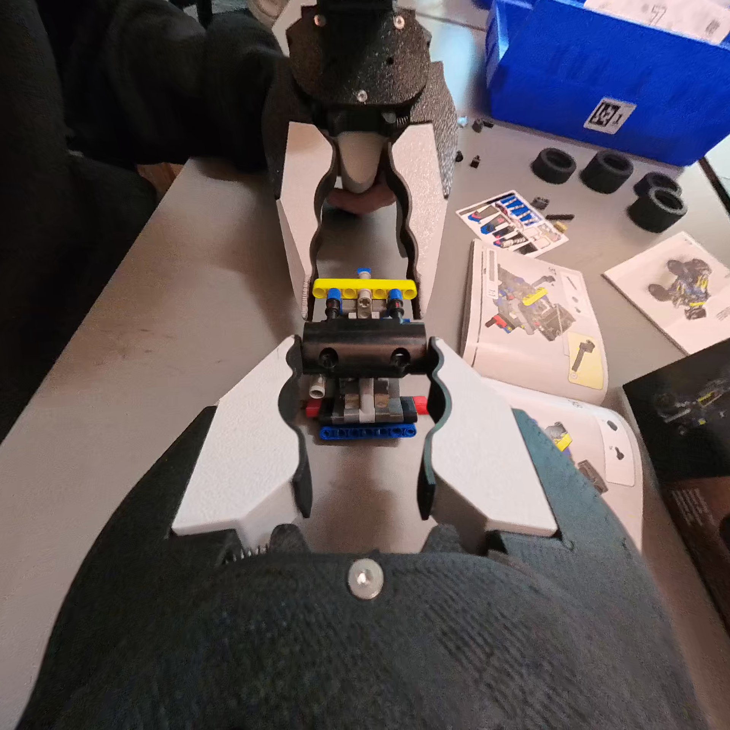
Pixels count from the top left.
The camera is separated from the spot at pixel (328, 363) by 0.14m.
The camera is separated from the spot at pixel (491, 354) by 0.22m.
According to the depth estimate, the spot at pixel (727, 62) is 0.30m from the camera.
